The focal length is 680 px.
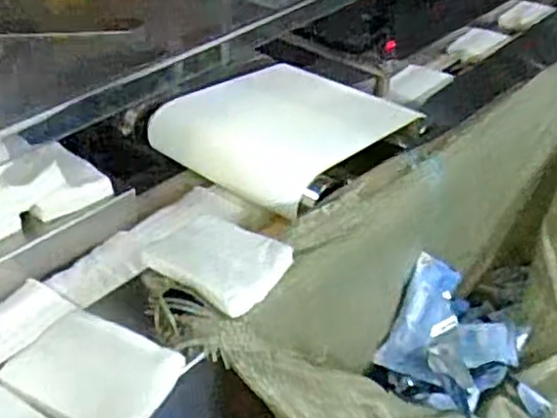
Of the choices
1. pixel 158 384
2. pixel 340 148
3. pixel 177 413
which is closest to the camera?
pixel 158 384

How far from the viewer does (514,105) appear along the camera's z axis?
76.5cm

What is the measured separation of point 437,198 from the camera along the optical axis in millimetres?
707

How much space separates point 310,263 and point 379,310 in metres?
0.25

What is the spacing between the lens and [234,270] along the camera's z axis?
1.629 ft

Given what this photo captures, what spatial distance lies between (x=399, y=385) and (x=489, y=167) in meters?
0.27

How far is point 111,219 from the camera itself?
0.62m

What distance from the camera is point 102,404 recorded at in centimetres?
41.8

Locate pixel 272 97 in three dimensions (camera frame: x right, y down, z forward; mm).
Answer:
(-7, -118, 715)

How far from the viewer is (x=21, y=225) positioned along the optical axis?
1.876 ft

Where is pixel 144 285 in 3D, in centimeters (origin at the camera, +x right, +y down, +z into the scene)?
(-10.7, 6.1, 53.8)

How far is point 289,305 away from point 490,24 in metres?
0.83

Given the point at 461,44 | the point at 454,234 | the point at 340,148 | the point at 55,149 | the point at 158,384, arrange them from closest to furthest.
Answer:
1. the point at 158,384
2. the point at 55,149
3. the point at 340,148
4. the point at 454,234
5. the point at 461,44

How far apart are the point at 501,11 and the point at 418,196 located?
0.67 m

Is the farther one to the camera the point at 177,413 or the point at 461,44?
the point at 177,413

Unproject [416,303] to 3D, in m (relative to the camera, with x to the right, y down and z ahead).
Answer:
(0.156, 0.107, 0.769)

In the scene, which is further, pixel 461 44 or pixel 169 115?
pixel 461 44

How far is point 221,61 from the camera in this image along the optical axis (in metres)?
0.81

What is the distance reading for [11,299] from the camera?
1.834 feet

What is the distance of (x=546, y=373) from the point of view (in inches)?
31.62

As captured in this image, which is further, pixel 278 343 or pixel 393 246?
pixel 393 246

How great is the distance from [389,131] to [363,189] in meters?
0.14

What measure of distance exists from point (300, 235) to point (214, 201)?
0.509ft
